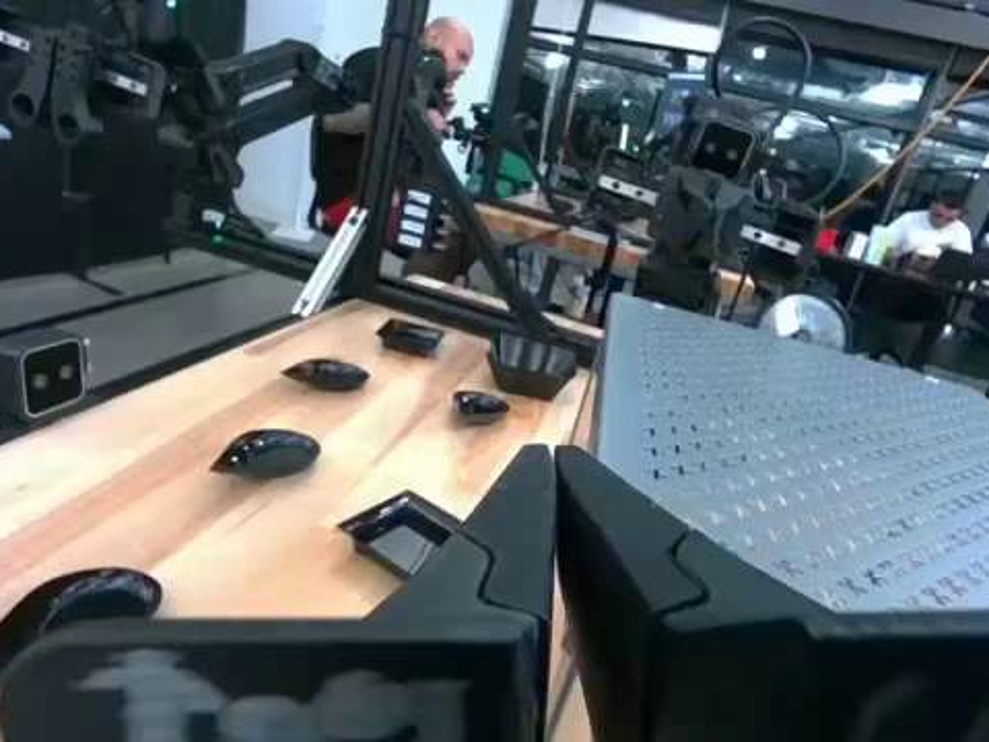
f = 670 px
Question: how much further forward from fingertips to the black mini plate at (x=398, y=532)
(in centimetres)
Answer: 23.3 centimeters

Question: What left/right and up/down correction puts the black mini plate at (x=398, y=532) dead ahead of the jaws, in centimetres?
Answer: left 7.1 centimeters; down 16.9 centimeters

